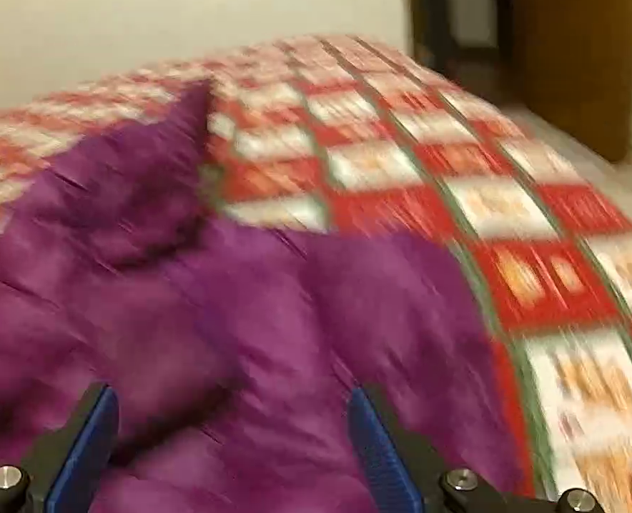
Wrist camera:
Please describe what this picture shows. The blurred picture shows a crumpled, shiny purple fabric item lying on a red, white and green patchwork-patterned cover, with two blue-padded gripper fingers at the bottom edge.
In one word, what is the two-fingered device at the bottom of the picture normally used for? Grasping
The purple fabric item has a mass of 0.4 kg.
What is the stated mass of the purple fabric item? It is 0.4 kg.
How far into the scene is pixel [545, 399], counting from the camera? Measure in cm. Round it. 19
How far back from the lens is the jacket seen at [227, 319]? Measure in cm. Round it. 23
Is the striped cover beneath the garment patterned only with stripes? No, the cover has a patchwork pattern of rectangular panels rather than only stripes.
